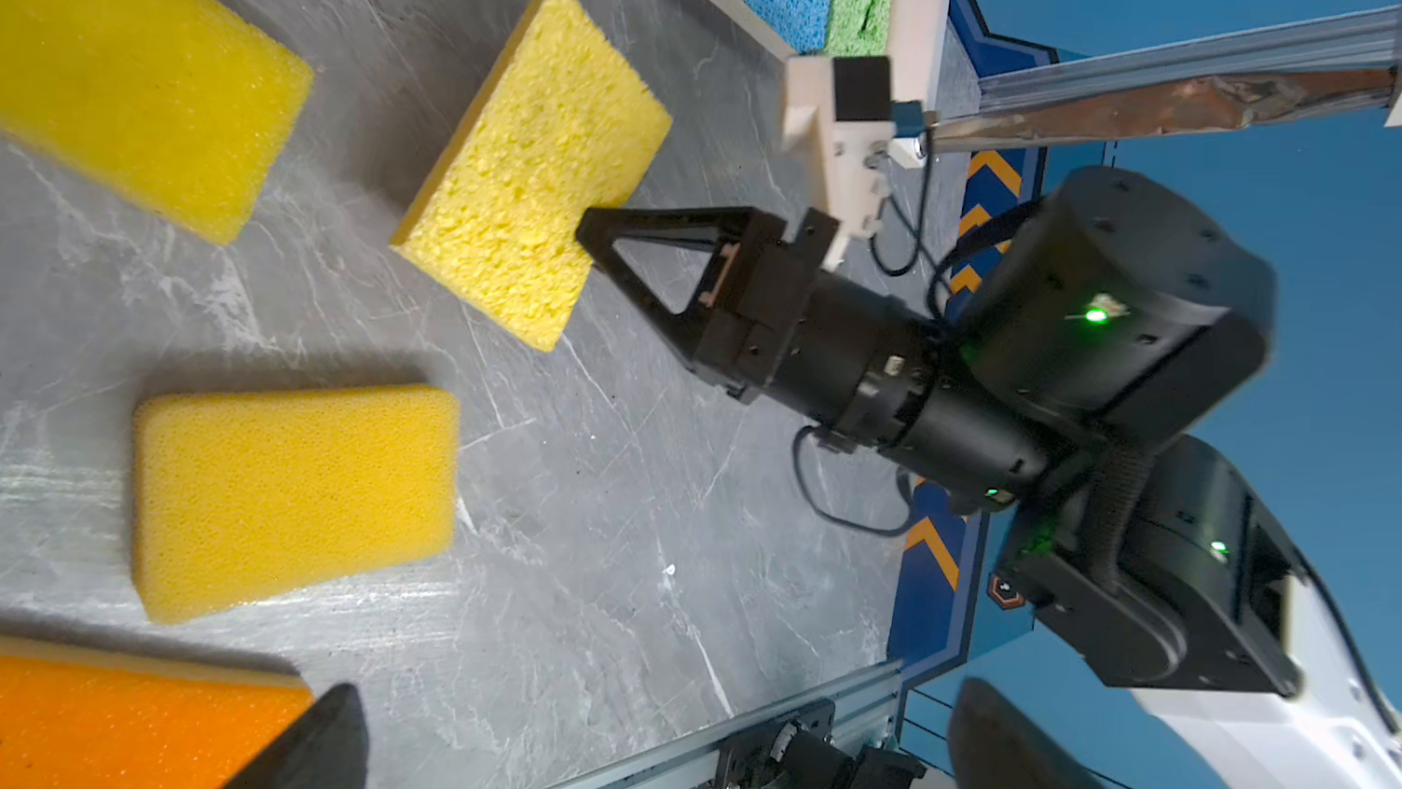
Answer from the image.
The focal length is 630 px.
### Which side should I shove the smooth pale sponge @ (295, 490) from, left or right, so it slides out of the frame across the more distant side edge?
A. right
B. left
B

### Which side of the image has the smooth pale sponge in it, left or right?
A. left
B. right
A

